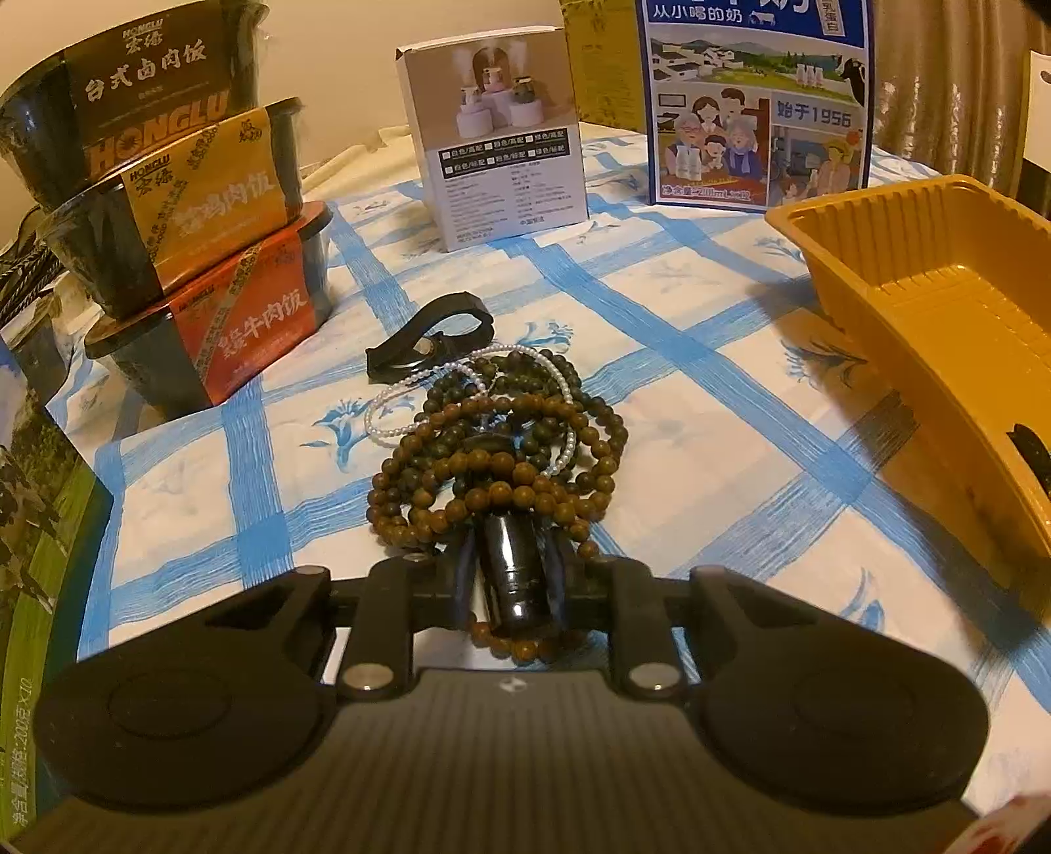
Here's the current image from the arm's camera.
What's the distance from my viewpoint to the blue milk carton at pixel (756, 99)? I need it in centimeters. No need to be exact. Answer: 33 cm
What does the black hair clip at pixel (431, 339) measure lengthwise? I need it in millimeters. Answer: 77 mm
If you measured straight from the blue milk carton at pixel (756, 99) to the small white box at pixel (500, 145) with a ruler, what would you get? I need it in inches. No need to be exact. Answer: 9 in
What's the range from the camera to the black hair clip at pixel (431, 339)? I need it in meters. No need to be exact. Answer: 0.29 m
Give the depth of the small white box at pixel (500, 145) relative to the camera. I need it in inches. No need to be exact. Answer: 14 in
